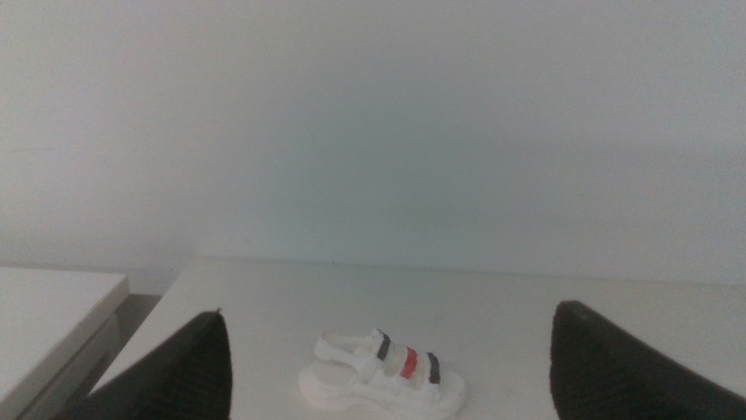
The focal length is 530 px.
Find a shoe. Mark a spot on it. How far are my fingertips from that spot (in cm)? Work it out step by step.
Where the fingertips would meet: pixel (395, 339), depth ~ 11.9 cm
Shoe: pixel (384, 373), depth ~ 40.6 cm
Ahead = object depth - fingertip depth = 40.6 - 11.9 = 28.7 cm
Right of the fingertips ~ 0.0 cm
Down from the fingertips ~ 9.5 cm
Distance = sqrt(ahead**2 + right**2 + down**2) = sqrt(28.7**2 + 0.0**2 + 9.5**2) = 30.2 cm
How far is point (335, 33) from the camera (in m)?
0.586
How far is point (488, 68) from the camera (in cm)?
59.4
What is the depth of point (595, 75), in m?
0.591
